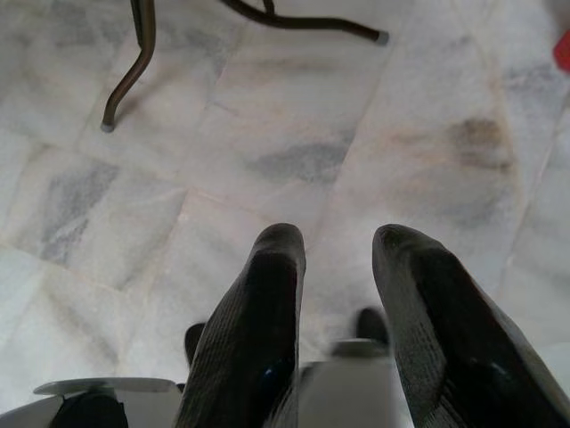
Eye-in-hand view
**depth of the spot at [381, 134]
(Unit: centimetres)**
67.4 centimetres.

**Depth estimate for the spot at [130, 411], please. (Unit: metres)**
0.331 metres.

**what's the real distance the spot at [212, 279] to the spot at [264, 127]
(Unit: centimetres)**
31.7 centimetres.

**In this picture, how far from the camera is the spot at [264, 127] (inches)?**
28.7 inches.

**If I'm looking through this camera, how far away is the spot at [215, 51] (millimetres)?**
800 millimetres.

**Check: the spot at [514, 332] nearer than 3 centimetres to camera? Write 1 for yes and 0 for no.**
0

